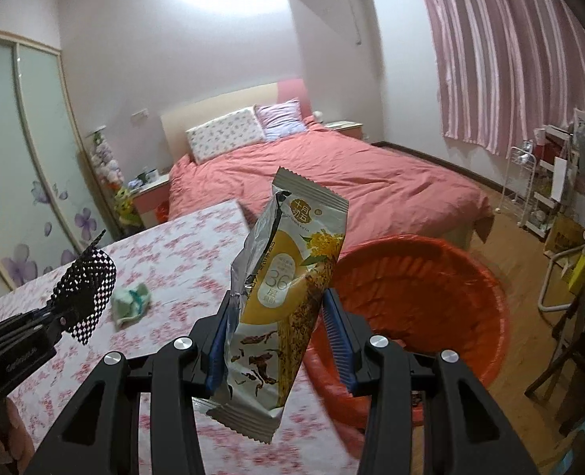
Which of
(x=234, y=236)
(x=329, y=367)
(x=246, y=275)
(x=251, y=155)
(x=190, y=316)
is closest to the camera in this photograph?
(x=246, y=275)

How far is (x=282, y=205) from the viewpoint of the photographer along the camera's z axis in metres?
0.13

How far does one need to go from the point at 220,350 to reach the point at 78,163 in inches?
100.13

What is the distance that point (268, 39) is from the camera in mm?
1886

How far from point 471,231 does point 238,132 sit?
76.71 inches

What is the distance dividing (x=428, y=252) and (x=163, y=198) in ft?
6.94

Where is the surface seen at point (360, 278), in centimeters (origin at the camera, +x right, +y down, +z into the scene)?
(11.0, 6.7, 38.4)

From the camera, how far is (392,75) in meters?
2.31

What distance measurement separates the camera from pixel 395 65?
2179mm

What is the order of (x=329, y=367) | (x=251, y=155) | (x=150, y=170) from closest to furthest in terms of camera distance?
(x=329, y=367) → (x=251, y=155) → (x=150, y=170)

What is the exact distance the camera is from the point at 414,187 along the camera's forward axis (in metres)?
0.98

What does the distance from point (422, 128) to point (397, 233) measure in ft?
7.51

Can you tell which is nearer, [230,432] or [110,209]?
[230,432]

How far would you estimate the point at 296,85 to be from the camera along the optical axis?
2184 mm

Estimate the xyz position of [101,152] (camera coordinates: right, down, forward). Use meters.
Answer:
(-1.720, -0.776, 1.626)

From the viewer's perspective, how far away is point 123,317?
29.0 centimetres

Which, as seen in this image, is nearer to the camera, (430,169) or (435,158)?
(430,169)

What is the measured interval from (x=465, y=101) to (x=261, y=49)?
204.5cm

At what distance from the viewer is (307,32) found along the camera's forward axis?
6.471 feet

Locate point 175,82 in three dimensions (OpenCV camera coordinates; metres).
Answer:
(-1.080, -1.466, 1.783)

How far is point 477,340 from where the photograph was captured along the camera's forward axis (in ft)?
0.82

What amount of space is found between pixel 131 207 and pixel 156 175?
39.7 centimetres

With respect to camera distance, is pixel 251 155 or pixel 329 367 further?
pixel 251 155
